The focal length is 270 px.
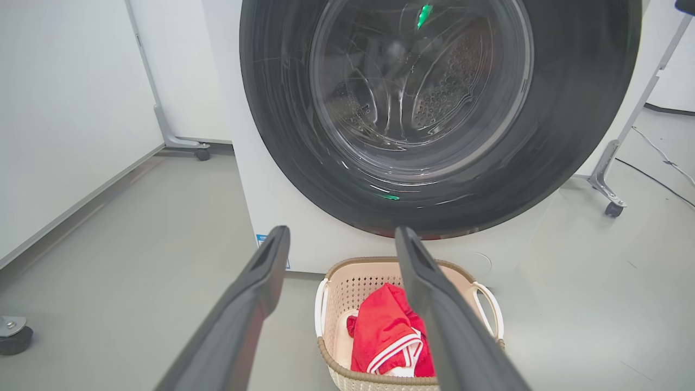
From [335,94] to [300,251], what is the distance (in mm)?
342

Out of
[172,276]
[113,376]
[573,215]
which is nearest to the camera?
[113,376]

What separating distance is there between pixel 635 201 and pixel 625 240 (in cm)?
32.3

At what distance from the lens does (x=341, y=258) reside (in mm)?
589

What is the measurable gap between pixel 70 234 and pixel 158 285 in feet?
1.232

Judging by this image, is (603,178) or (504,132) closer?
(504,132)

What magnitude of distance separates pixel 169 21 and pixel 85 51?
0.259 metres

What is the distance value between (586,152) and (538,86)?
0.100 metres

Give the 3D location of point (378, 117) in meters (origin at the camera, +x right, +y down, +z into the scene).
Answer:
(0.052, -0.126, 0.451)

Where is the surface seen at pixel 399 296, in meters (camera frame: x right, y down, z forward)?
(0.092, 0.185, 0.471)

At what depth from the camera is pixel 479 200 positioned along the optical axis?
1.342ft

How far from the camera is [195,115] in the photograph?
0.998m

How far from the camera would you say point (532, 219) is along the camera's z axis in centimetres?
47.9

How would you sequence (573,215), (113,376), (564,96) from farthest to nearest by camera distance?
(573,215), (113,376), (564,96)

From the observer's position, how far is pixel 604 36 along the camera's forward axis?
0.255 m

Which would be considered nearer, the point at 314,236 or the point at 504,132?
the point at 504,132

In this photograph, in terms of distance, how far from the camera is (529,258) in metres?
0.715

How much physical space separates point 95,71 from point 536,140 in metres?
1.050

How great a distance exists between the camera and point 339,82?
420 millimetres

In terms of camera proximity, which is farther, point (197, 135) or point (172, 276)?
point (197, 135)

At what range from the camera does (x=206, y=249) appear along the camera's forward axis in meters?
0.695

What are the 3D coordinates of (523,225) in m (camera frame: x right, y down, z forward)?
(0.326, 0.062, 0.488)

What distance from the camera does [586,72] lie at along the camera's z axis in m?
0.279
